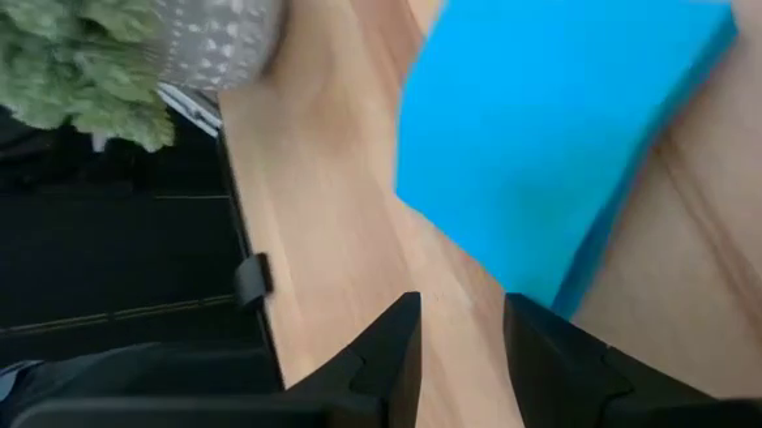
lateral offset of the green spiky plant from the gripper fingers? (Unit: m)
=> 0.150 m left
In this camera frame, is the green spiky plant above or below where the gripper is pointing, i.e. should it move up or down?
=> up
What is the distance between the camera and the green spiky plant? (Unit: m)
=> approximately 0.170 m
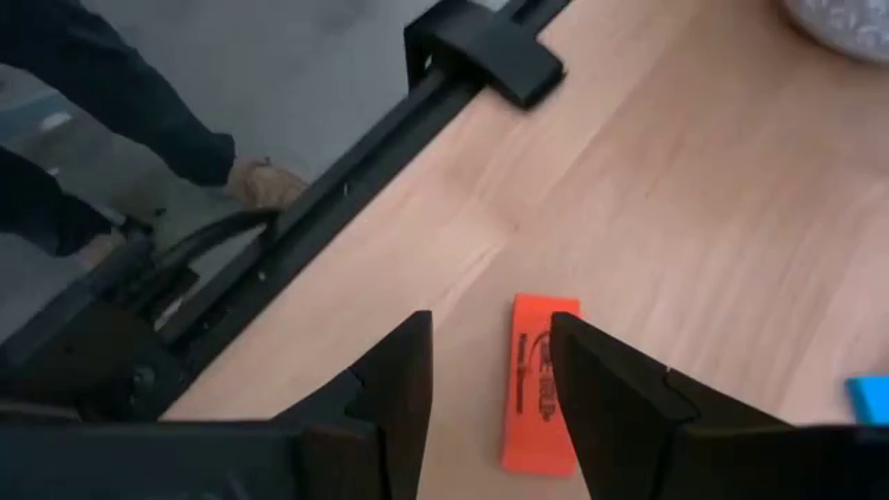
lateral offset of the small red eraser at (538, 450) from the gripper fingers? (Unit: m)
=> 0.014 m right
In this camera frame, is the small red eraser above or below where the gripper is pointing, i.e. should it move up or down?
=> down
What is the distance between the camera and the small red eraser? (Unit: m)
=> approximately 0.120 m
